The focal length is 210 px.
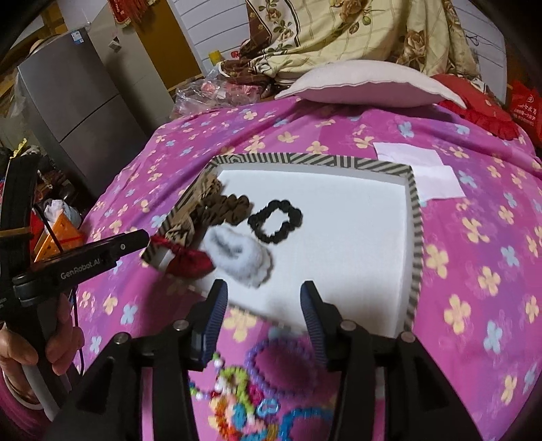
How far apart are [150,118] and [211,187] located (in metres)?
1.648

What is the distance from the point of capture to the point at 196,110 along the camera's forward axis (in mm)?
729

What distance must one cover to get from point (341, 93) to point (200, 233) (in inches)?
15.35

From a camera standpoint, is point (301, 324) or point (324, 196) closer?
point (301, 324)

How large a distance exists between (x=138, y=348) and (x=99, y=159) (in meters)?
1.395

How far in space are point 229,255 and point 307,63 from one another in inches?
30.05

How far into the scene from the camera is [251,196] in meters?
0.316

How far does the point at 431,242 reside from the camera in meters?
0.183

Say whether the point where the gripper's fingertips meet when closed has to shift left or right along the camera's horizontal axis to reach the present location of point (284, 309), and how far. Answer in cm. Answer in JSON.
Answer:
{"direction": "right", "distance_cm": 2.2}

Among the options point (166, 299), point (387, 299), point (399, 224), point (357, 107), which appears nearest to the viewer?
point (387, 299)

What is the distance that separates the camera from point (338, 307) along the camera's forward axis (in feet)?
0.607

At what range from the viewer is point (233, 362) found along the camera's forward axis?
0.598ft

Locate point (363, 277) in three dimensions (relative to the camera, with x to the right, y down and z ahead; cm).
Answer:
(10.6, 4.8, 19.3)

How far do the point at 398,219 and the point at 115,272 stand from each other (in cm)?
47.5

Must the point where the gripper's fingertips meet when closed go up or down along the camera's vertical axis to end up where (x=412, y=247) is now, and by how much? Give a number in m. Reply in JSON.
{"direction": "up", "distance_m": 0.020}

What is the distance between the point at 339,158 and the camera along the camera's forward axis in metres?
0.262

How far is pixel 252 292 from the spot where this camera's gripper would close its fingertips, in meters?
0.099

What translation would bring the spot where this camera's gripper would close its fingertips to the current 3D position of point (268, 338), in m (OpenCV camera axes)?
(0.006, 0.070, 0.060)

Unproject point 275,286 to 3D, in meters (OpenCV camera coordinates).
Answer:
(0.015, 0.059, 0.220)

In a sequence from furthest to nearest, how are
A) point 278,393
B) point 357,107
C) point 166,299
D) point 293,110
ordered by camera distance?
point 293,110 > point 357,107 > point 166,299 > point 278,393

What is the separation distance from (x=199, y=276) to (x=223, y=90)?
0.834m

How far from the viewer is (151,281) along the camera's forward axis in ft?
0.923

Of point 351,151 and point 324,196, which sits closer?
point 324,196

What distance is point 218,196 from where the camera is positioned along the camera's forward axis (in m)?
0.311

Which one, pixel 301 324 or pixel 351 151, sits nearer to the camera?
pixel 301 324

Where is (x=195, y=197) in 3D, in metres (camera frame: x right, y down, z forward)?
(-0.099, -0.053, 0.299)

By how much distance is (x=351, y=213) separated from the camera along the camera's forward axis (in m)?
0.243
